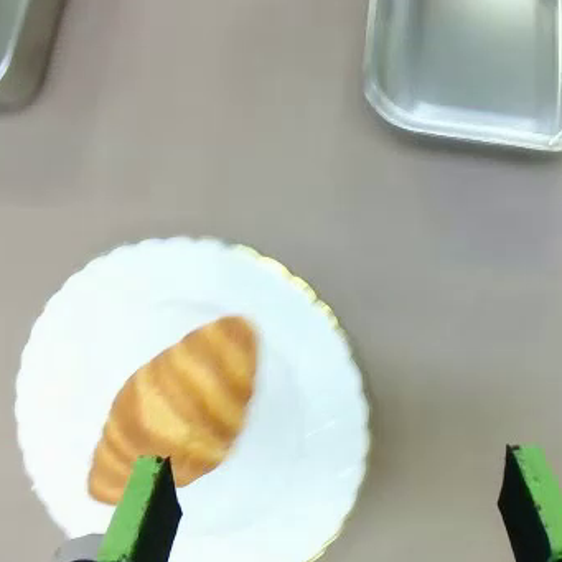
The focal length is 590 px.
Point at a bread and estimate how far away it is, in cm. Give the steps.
Pixel: (182, 404)
Edge pixels: (142, 367), (210, 470)
Size in pixels = √((210 − 142)² + (470 − 367)²) = 123 px
Real size ≈ 6.9 cm
Depth = focal length × real size ÷ size in pixels = 590 × 6.9 ÷ 123 = 33.1 cm
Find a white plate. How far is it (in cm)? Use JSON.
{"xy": [272, 505], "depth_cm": 33.8}
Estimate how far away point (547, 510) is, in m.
0.108
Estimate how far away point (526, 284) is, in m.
0.329
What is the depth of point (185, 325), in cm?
34.4
